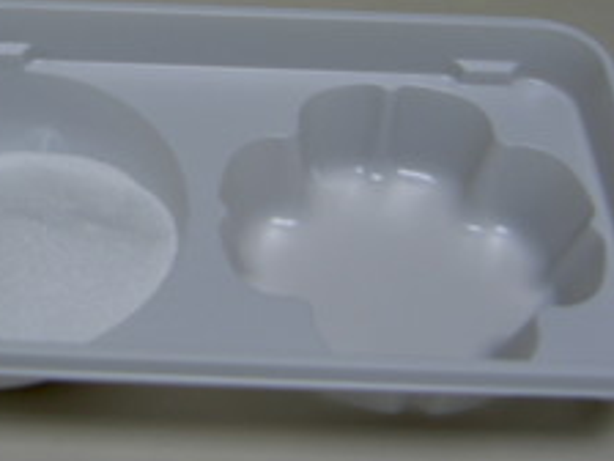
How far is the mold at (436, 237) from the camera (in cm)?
18.7
